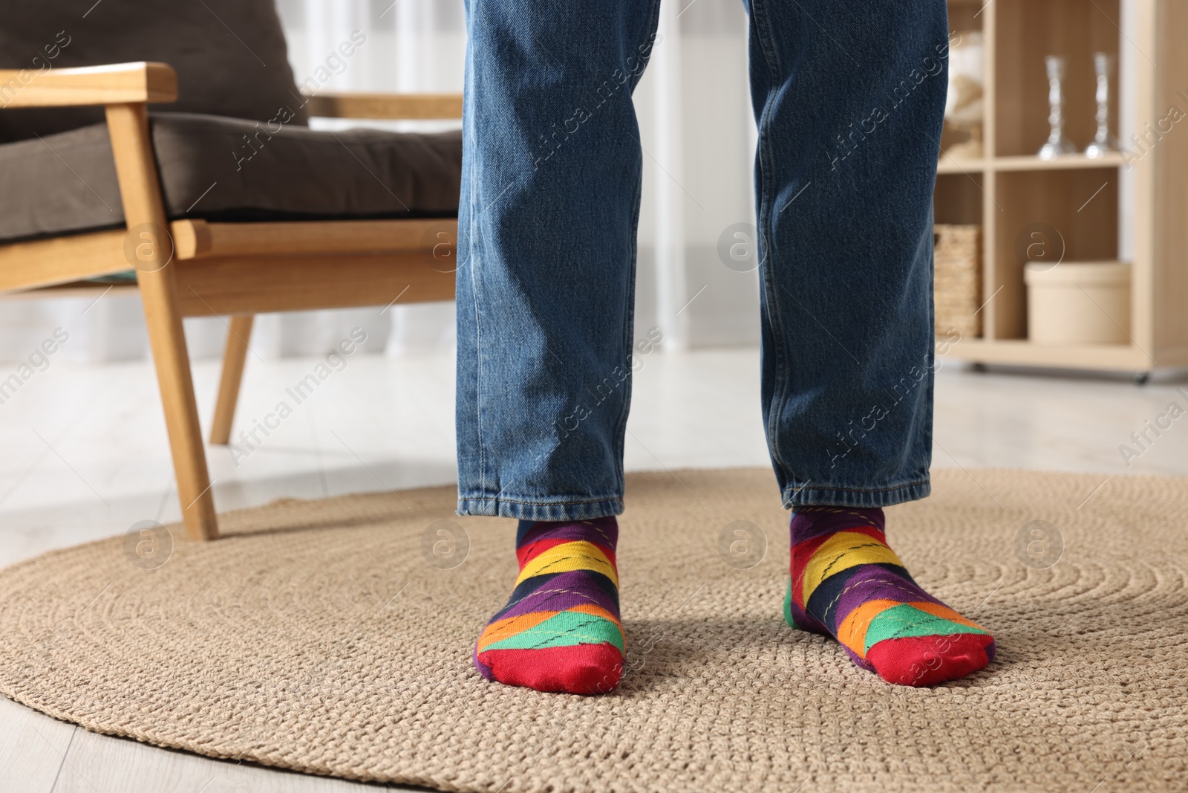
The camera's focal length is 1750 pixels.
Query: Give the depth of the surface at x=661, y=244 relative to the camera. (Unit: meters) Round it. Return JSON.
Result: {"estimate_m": 3.7}
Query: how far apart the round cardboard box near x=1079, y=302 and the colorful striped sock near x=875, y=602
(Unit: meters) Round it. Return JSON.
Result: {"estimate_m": 1.5}
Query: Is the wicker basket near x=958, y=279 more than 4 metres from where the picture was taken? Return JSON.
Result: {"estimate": false}
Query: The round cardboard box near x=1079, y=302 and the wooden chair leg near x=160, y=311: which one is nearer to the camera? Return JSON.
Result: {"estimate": "wooden chair leg"}
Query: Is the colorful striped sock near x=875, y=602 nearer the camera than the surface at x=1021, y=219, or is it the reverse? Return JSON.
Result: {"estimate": "colorful striped sock near x=875, y=602"}
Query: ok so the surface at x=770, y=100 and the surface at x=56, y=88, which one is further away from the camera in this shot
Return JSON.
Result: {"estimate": "surface at x=56, y=88"}
